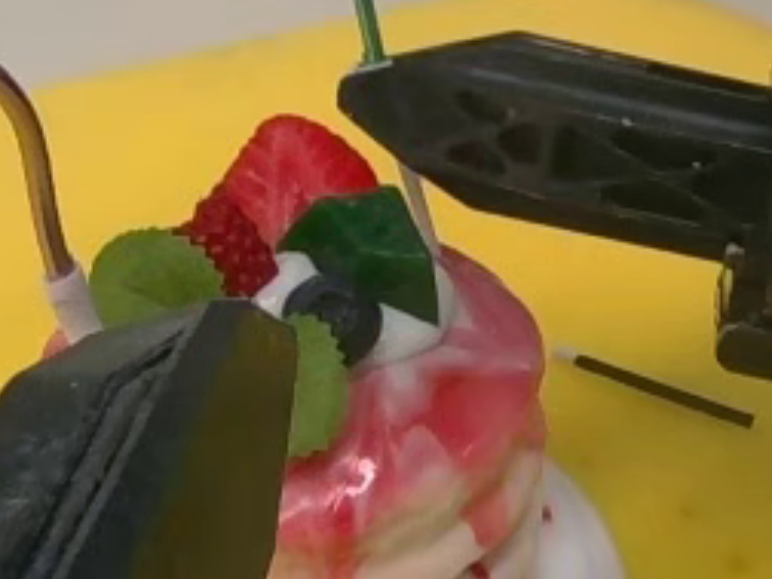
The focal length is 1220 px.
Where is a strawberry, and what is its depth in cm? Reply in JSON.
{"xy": [219, 228], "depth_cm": 18.4}
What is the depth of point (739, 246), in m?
0.192
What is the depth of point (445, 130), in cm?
19.9
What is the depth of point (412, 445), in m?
0.179
